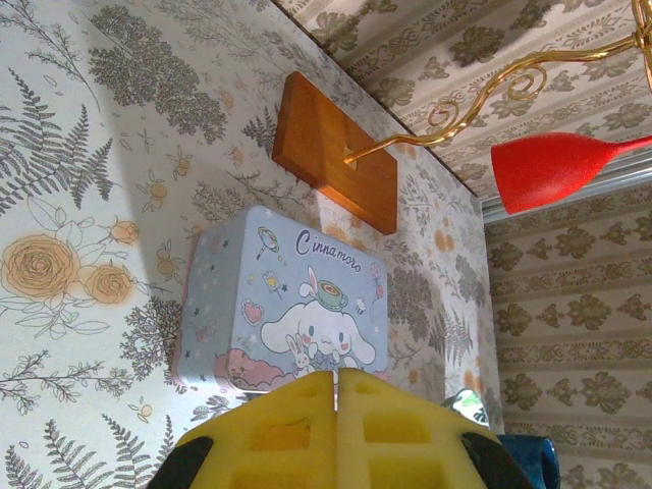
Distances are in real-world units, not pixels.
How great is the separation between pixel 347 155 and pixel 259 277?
0.27 metres

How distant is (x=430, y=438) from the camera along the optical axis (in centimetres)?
6.4

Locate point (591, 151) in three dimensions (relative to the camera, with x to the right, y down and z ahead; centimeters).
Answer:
(26.7, -9.6, 40.1)

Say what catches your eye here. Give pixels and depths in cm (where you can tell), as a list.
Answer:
- red glass (560, 168)
- counter (61, 132): 27.0 cm
- pale cartoon tin (295, 306): 29.5 cm

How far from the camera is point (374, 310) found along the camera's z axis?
0.37m

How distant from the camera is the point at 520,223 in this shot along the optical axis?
2.894 ft

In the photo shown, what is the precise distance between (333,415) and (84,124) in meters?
0.30

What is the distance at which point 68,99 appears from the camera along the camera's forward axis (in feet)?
0.91

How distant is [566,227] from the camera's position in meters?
0.81

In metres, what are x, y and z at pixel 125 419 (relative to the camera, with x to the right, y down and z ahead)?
(-0.135, 0.115, 0.260)

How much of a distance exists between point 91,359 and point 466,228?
69.6cm

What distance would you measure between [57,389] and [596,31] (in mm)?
688

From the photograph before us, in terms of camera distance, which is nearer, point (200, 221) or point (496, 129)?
point (200, 221)

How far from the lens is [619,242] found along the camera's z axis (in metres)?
0.74

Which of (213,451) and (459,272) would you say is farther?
(459,272)

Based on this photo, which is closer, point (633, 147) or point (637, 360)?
point (633, 147)

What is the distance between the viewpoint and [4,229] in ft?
0.77

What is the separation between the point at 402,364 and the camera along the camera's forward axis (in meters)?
0.52
